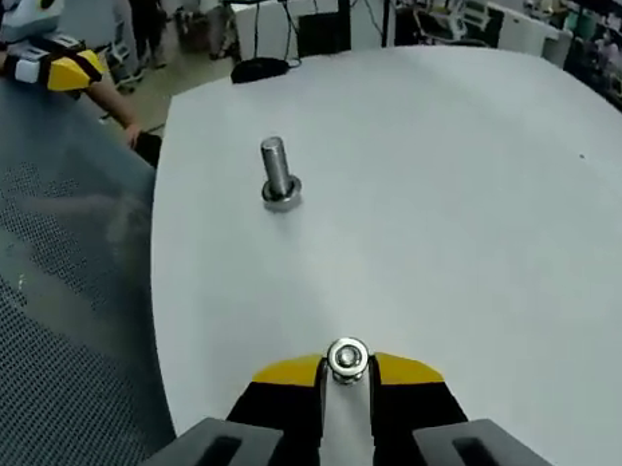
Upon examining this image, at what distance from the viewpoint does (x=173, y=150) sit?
1.197 ft

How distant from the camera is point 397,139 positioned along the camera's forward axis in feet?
1.058

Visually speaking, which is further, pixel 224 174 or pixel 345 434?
pixel 224 174

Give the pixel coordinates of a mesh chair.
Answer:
(20, 312)

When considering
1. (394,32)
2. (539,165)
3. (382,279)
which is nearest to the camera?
(382,279)

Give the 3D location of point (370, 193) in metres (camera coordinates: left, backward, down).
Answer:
(-0.058, -0.272, -0.039)

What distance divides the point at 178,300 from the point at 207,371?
68 mm

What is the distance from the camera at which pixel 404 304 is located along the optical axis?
0.200 m

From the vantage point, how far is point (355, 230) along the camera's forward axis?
0.807ft

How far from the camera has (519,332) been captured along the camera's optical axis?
6.65 inches

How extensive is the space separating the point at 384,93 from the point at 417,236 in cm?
28.6

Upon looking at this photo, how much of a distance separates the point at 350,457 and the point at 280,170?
226 mm

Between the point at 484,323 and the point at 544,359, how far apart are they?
2.62 inches

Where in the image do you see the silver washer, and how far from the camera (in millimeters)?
[347,358], 124 millimeters

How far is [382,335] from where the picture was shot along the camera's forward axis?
0.188 metres

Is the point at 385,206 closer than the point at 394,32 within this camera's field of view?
Yes

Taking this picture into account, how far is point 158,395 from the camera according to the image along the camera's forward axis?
0.604 ft

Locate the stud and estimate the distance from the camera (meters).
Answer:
(276, 173), 0.240 meters

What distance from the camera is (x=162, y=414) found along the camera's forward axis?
0.172 metres

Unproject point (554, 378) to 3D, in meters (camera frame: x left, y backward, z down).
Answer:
(-0.188, -0.138, 0.117)
